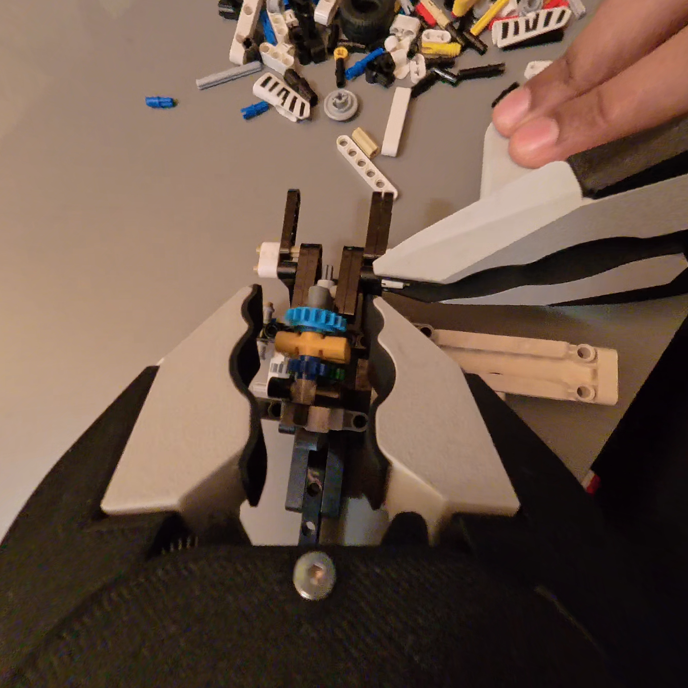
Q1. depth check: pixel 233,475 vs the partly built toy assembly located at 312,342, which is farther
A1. The partly built toy assembly located at 312,342.

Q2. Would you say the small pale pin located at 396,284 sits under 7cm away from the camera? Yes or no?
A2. No.

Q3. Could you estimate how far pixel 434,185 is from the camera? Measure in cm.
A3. 19.1cm.

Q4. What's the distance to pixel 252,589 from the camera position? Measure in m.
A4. 0.049m.

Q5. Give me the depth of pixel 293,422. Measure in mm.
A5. 129mm.

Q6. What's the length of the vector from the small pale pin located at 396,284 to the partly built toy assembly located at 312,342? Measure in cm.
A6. 4.0cm.

